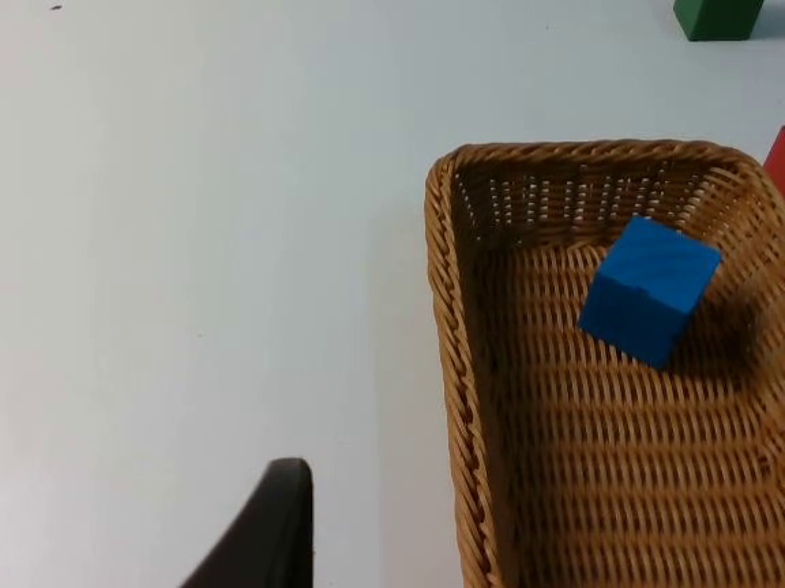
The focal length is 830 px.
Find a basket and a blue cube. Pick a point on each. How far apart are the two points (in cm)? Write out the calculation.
Basket: pixel (608, 471), depth ≈ 42.5 cm
Blue cube: pixel (650, 282), depth ≈ 43.2 cm
Gap across the image ≈ 9.9 cm
Depth gap = 43.2 - 42.5 = 0.7 cm
Straight-line distance = √(gap across the image² + depth gap²) = √(9.9² + 0.7²) = 9.9 cm
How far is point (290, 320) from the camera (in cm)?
50.1
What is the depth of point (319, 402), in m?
0.463
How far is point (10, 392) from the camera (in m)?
0.470
